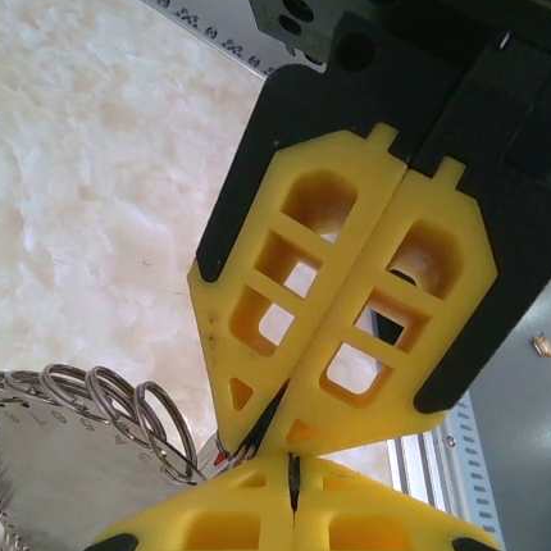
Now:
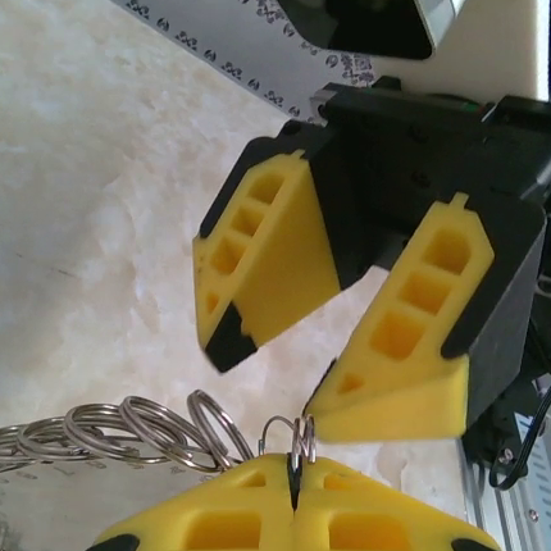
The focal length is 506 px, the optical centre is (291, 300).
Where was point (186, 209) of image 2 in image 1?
[83, 147]
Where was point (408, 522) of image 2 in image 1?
on the gripper
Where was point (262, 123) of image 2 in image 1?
[172, 46]
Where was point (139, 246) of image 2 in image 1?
[27, 192]
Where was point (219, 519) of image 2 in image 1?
on the gripper
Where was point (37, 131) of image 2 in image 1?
out of view
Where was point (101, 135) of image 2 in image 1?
out of view
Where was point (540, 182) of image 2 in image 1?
moved
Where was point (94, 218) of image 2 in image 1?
out of view
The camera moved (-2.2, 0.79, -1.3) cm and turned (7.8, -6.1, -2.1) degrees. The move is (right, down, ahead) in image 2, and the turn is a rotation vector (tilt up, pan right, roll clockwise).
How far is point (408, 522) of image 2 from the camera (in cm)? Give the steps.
In image 1: it moves with the camera, so can't triangulate
Depth by eye ≈ 6.9 cm
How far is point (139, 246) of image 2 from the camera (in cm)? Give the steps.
In image 1: (27, 192)
Lens distortion: small
Without the rotation = (27, 192) rotated by (-7.8, 6.1, 2.1) degrees = (99, 258)
Parallax in x = 99 − 139 = -40 px
Pixels from centre = 99 − 291 = -192 px
Depth = (focal length × move right − pixels from centre × move ahead) ÷ parallax = (506 × (-2.2) − (-192) × (-1.3)) ÷ (-40) = (-1113.2 − 249.6) ÷ (-40) = -1362.8 ÷ (-40) = 34.1 cm
